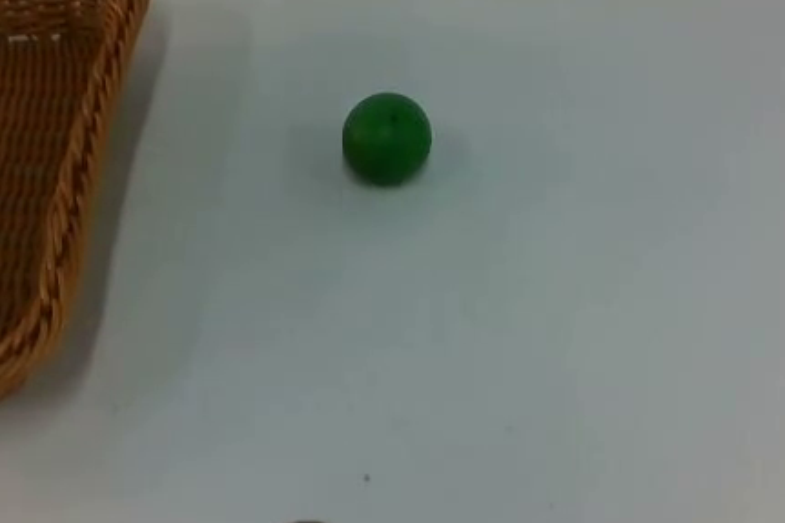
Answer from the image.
[request] From this photo, how wide is the green ball? Use metres. Format: JSON
[reply] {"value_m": 0.042}
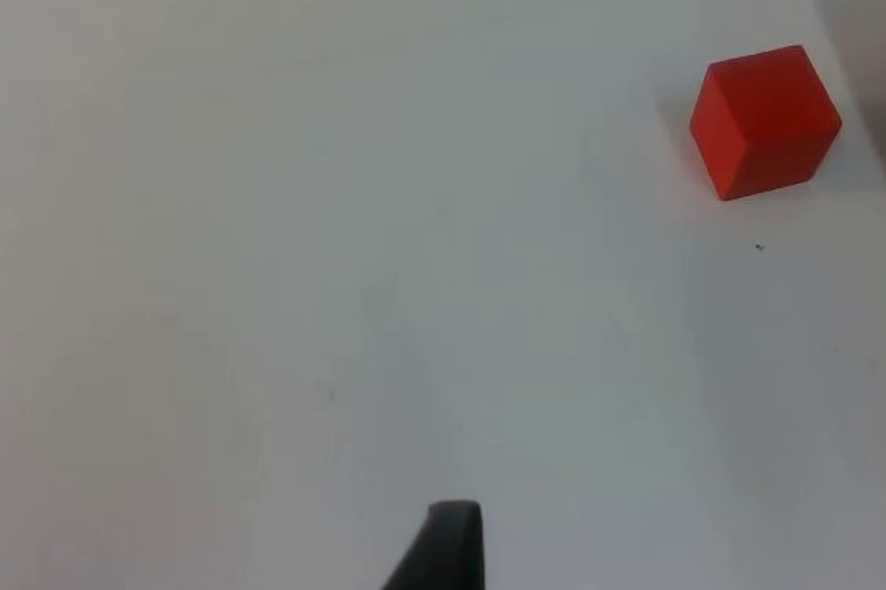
[request] From this photo, how wide is the red cube? Use metres. Format: JSON
[reply] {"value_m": 0.067}
